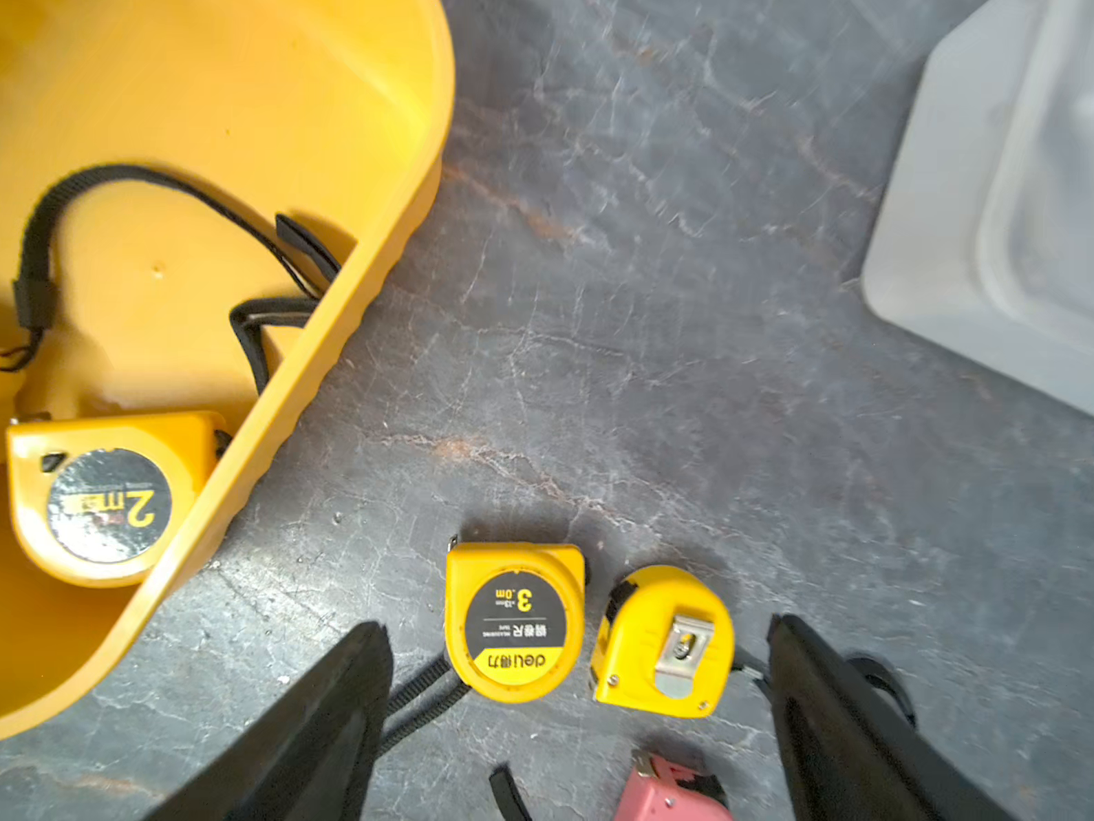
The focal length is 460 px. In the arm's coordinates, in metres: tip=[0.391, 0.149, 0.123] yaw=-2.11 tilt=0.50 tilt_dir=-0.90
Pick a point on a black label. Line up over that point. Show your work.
Black label: at (110, 495)
Going straight down, the gripper lands at: (529, 517)
Gap right in the picture: about -0.145 m
Gap up in the picture: about 0.018 m
Picture right, in the arm's axes = (cos(yaw), sin(yaw)) = (cos(-2.11), sin(-2.11)) = (-0.513, -0.858)
Picture up, in the arm's axes = (-sin(yaw), cos(yaw)) = (0.858, -0.513)
Move = gap right * picture right + gap up * picture up = -0.145 * (-0.513, -0.858) + 0.018 * (0.858, -0.513) = (0.090, 0.115) m
Target = tip + move = (0.391, 0.149) + (0.090, 0.115) = (0.481, 0.264) m
Length of the move = sqrt(0.090^2 + 0.115^2) = 0.146 m
Lined up already (within 0.02 m)? 0.146 >= 0.02, so no
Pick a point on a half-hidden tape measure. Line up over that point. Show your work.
Half-hidden tape measure: at (665, 650)
Going straight down, the gripper lands at: (529, 517)
Gap right in the picture: about 0.056 m
Gap up in the picture: about -0.049 m
Picture right, in the arm's axes = (cos(yaw), sin(yaw)) = (cos(-2.11), sin(-2.11)) = (-0.513, -0.858)
Picture up, in the arm's axes = (-sin(yaw), cos(yaw)) = (0.858, -0.513)
Move = gap right * picture right + gap up * picture up = 0.056 * (-0.513, -0.858) + (-0.049) * (0.858, -0.513) = (-0.071, -0.023) m
Target = tip + move = (0.391, 0.149) + (-0.071, -0.023) = (0.320, 0.126) m
Length of the move = sqrt((-0.071)^2 + (-0.023)^2) = 0.075 m
Lined up already (within 0.02 m)? 0.075 >= 0.02, so no
